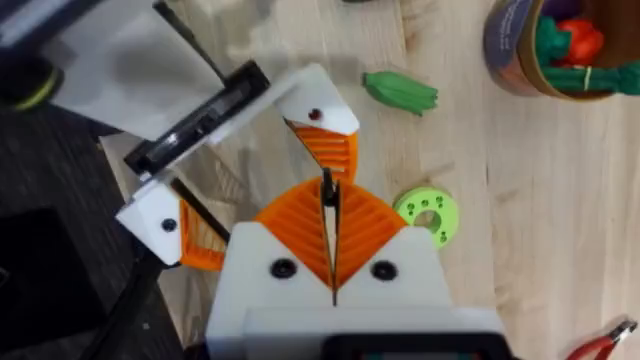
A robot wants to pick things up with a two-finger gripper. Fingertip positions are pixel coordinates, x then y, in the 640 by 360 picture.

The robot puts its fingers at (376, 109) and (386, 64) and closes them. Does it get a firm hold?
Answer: Yes

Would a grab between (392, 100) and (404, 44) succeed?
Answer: No

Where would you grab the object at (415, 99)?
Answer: [[389, 115], [406, 67]]

